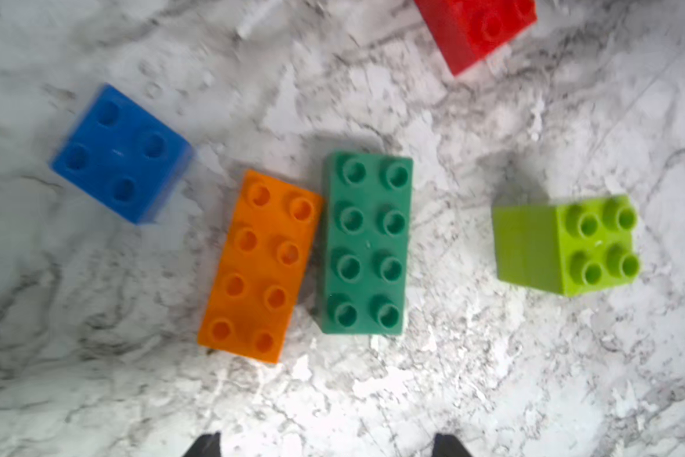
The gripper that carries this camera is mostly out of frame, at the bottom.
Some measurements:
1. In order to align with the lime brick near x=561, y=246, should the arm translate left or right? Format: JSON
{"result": "right"}
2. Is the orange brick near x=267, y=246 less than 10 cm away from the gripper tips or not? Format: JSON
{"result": true}
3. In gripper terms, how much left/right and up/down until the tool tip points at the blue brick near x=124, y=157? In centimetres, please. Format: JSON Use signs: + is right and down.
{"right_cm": -6.2, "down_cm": -5.3}
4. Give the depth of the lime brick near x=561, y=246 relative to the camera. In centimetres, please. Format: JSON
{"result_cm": 13.7}
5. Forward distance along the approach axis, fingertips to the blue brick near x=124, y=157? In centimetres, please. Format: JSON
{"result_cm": 5.7}
